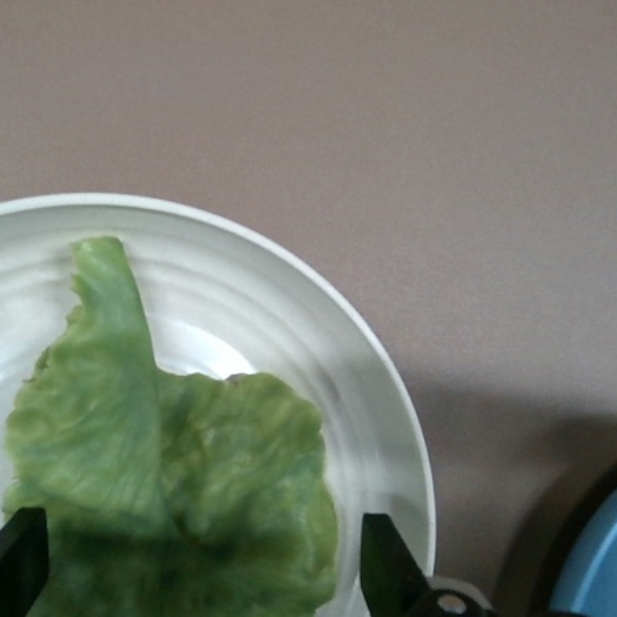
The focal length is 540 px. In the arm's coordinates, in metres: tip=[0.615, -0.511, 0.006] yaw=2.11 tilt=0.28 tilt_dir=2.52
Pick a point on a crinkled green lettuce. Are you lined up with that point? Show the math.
Crinkled green lettuce: pixel (181, 488)
Going straight down, the gripper lands at: (204, 538)
Gap right in the image ≈ -0.008 m
Gap up in the image ≈ 0.018 m
Image right, in the arm's axes = (cos(yaw), sin(yaw)) = (cos(2.11), sin(2.11)) = (-0.513, 0.858)
Image up, in the arm's axes = (-sin(yaw), cos(yaw)) = (-0.858, -0.513)
Move = gap right × image right + gap up × image up = -0.008 × (-0.513, 0.858) + 0.018 × (-0.858, -0.513) = (-0.011, -0.016) m
Target = tip + move = (0.615, -0.511) + (-0.011, -0.016) = (0.604, -0.527) m
Distance to move = √((-0.011)² + (-0.016)²) = 0.019 m
Lined up (within 0.02 m)? 0.019 < 0.02, so yes
